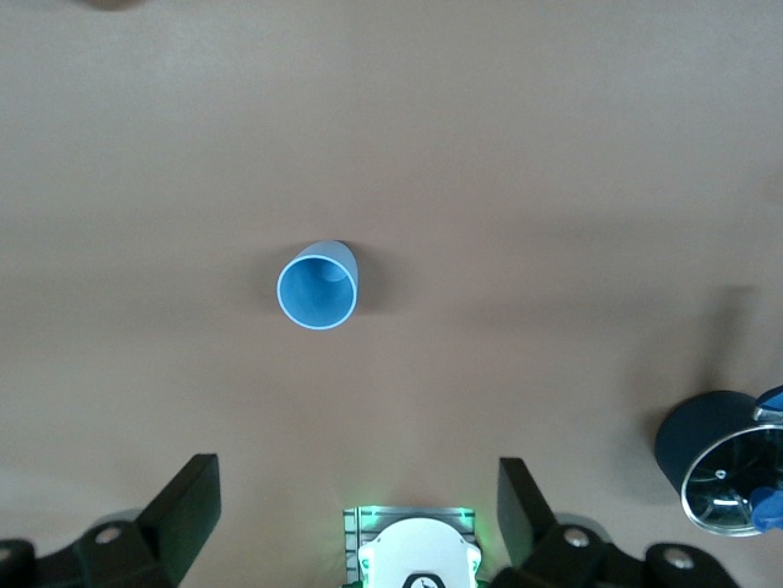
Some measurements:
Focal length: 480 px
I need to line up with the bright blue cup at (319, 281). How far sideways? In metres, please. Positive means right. -0.071
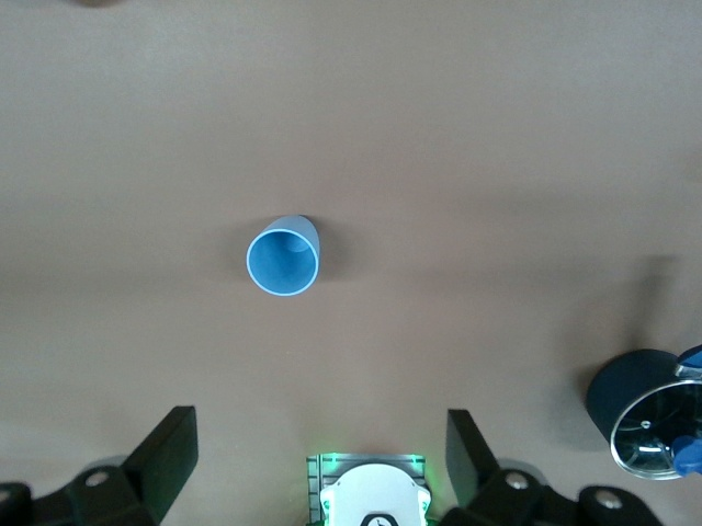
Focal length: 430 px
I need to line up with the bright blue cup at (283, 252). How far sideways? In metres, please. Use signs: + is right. -0.075
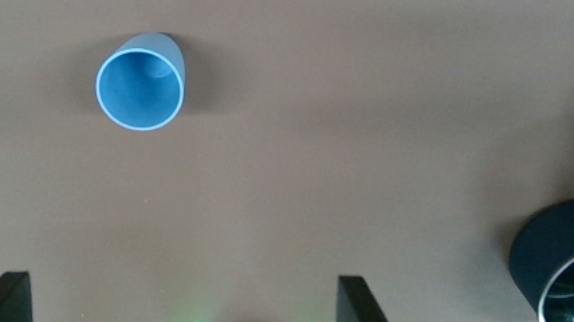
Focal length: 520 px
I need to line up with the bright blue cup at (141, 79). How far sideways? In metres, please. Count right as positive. -0.071
